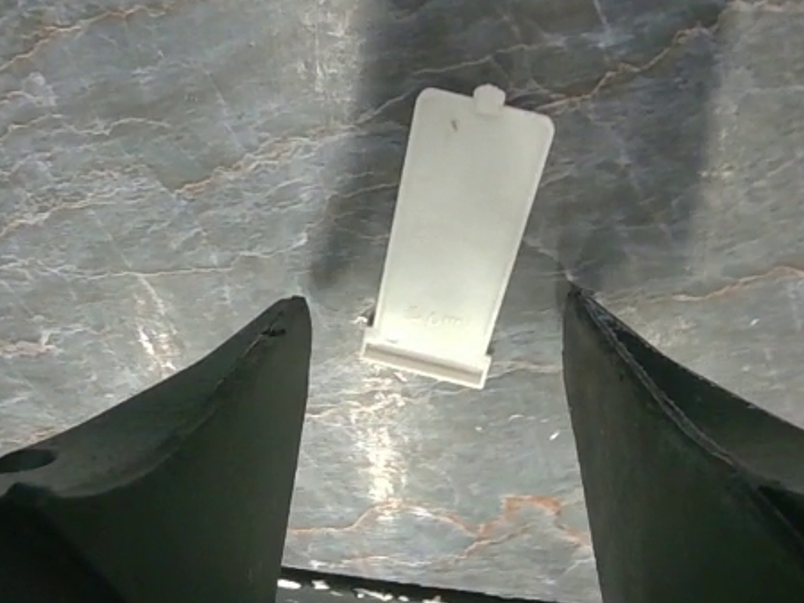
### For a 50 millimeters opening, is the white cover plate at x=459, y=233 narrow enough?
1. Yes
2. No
1.

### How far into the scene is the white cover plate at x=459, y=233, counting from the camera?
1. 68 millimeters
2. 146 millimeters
2.

